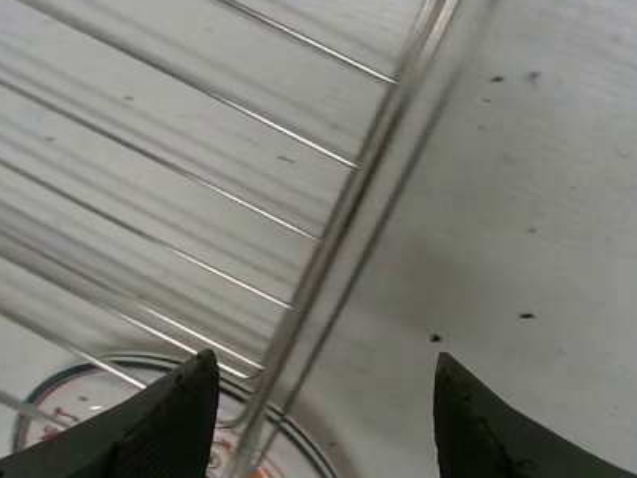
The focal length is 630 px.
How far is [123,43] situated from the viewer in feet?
0.79

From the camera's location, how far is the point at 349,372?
266mm

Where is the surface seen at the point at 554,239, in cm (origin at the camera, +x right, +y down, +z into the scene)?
(8.5, 0.0, 22.1)

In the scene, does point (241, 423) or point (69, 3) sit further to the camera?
point (241, 423)

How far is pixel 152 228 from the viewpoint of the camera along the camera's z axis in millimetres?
267

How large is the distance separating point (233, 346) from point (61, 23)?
5.69 inches

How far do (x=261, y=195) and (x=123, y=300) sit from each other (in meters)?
0.09

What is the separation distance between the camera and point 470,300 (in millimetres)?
239

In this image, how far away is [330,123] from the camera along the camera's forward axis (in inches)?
9.02

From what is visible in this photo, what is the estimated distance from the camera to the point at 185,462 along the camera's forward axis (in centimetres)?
11.7

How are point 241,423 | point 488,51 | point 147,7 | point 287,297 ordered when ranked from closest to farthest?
point 488,51 < point 147,7 < point 287,297 < point 241,423

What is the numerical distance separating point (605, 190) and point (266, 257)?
13.0 cm

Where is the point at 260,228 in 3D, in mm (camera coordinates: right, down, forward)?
(-23, -4, 252)

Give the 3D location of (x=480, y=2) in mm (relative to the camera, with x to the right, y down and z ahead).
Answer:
(51, -74, 201)

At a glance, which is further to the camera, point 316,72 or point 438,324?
point 438,324

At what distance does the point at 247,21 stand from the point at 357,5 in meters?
0.04

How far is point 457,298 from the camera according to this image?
24.0 centimetres

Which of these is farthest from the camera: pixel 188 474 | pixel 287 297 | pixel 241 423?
pixel 241 423

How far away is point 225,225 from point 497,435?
18.1 cm

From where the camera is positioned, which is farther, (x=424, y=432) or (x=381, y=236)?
(x=424, y=432)

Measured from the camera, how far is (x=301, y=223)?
0.809ft

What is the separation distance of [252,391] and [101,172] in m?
0.12

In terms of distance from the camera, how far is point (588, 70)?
0.654 feet
